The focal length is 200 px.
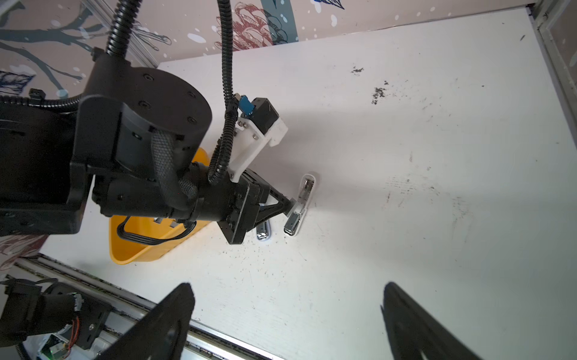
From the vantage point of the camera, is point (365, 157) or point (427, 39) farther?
point (427, 39)

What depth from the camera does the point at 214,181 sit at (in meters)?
0.191

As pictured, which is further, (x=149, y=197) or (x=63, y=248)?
(x=63, y=248)

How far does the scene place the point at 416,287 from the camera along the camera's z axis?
0.288 metres

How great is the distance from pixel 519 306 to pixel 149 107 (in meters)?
0.438

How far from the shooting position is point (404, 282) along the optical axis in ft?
0.965

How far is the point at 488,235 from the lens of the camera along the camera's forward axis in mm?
290

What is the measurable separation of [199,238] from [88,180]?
1.014 feet

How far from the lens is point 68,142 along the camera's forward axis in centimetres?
15.5

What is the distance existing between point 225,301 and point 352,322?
0.699 feet

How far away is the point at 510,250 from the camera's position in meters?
0.276

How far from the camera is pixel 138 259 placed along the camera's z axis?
381mm

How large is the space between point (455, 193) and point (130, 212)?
430mm

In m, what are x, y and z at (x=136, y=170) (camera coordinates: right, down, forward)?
(-0.105, -0.004, 0.141)

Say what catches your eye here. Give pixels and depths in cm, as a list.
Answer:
- white stapler (307,186): 40.2 cm

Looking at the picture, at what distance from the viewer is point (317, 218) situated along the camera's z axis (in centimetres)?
37.0

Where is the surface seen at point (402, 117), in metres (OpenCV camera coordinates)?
(0.232, -0.112, 0.408)

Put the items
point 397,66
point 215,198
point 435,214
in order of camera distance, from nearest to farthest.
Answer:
1. point 215,198
2. point 435,214
3. point 397,66
